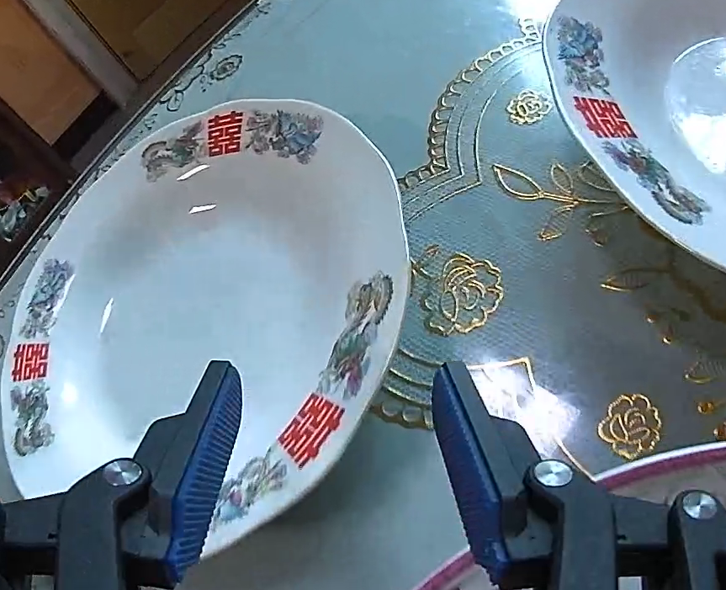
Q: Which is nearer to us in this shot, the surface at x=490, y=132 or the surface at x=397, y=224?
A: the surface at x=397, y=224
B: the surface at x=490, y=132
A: A
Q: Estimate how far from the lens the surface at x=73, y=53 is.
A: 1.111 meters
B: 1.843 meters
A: B
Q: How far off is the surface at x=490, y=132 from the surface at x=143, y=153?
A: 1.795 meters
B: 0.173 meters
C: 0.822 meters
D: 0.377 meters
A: B
